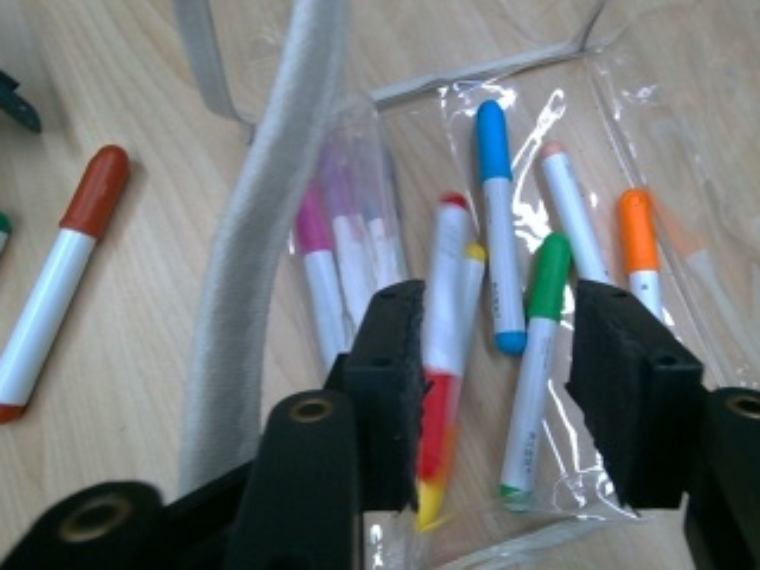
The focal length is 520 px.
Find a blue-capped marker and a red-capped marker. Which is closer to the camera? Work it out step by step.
Blue-capped marker: pixel (492, 136), depth ≈ 27.1 cm
Red-capped marker: pixel (105, 179), depth ≈ 24.6 cm
Compare the depths: 24.6 < 27.1
Closer: red-capped marker
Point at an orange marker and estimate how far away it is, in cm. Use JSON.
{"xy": [640, 243], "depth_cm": 26.8}
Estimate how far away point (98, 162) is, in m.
0.246
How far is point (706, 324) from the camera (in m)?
0.277
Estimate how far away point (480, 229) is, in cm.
27.6
